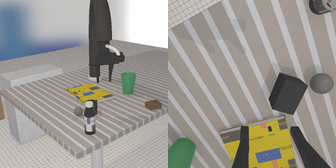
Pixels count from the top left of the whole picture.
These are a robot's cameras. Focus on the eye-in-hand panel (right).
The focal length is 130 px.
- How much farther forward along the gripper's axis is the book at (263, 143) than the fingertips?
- 5.2 inches
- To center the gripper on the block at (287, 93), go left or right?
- Right
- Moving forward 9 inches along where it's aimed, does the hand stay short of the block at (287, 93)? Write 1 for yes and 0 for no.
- 0
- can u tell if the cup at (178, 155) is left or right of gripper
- Left
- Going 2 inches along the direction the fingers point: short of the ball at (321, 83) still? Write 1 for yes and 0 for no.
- 1
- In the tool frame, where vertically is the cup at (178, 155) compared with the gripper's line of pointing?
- Down 5.6 inches
